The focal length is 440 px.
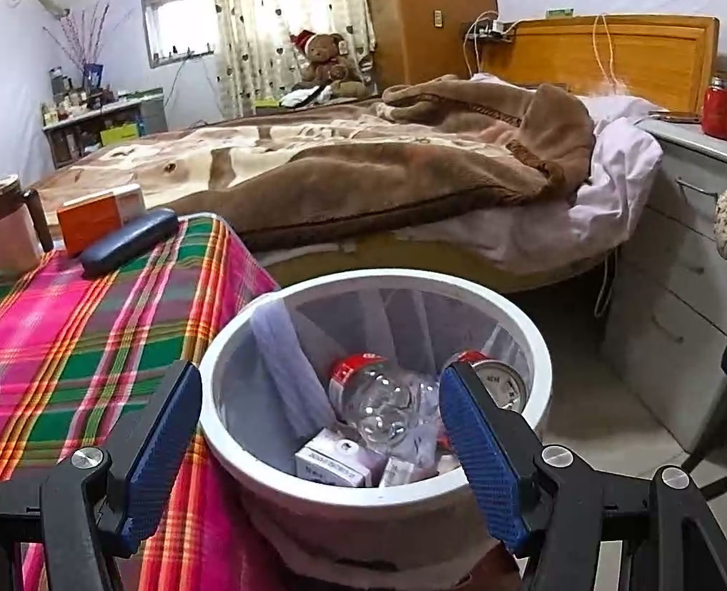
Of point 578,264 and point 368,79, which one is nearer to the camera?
point 578,264

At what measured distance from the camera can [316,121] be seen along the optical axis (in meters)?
1.70

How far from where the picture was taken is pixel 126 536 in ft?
0.20

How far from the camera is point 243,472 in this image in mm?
212

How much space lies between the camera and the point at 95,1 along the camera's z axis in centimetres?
203.2

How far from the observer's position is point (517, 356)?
30.9 centimetres

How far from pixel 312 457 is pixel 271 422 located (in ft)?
0.22

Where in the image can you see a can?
(498,382)

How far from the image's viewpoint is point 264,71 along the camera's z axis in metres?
2.50

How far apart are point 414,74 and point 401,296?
1932mm

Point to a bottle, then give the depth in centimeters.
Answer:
(377, 399), 29.6 centimeters

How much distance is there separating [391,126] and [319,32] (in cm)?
148.2

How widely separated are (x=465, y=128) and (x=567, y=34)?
2.097 ft

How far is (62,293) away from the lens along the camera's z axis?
0.42 metres

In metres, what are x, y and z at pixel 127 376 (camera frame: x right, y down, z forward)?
(-0.176, 0.064, 0.295)

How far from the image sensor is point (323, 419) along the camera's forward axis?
1.117 ft

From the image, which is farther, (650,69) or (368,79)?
(368,79)

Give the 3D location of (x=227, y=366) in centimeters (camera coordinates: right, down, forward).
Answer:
(-9.8, 5.3, 31.0)

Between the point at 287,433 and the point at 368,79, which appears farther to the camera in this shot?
the point at 368,79
